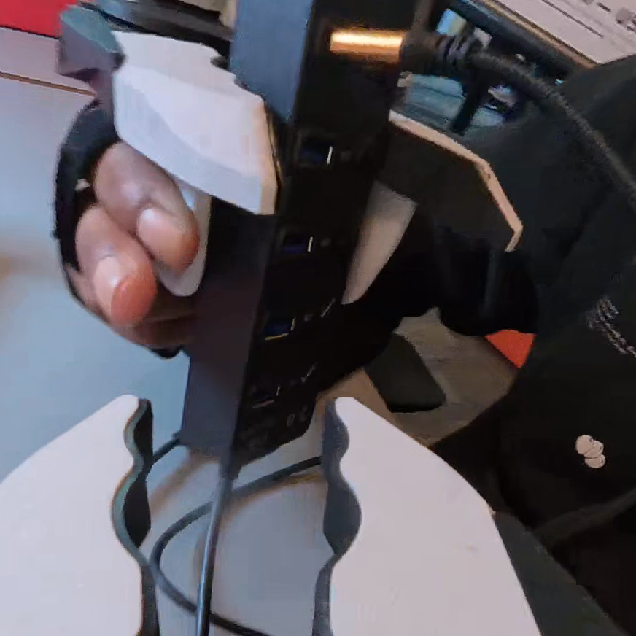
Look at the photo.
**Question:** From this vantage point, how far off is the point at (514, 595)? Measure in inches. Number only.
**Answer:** 3.0

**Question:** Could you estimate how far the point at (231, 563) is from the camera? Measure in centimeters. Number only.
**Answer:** 24.9

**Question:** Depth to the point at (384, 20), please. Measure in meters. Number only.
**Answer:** 0.162

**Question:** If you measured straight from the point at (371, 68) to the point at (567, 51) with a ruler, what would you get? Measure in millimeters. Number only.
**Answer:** 587

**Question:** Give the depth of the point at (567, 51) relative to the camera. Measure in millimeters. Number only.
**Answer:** 677

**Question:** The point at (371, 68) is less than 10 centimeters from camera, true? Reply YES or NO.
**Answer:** NO

